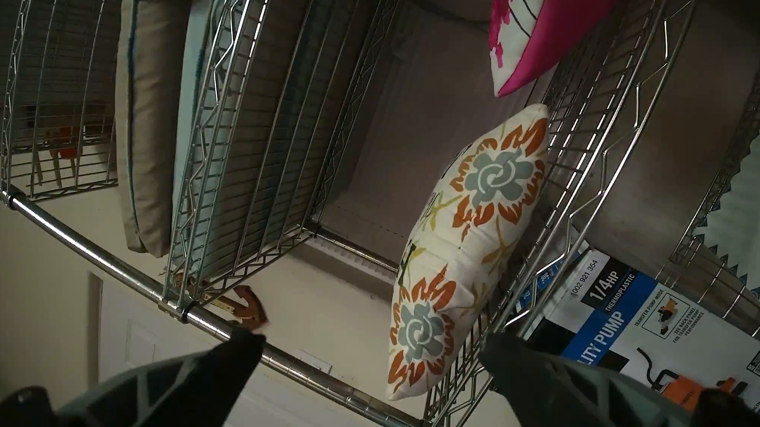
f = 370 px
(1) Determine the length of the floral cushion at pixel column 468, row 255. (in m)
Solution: 0.317
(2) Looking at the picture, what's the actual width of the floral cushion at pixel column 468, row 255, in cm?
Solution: 10.8
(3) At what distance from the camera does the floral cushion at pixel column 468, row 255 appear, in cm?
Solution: 35.7
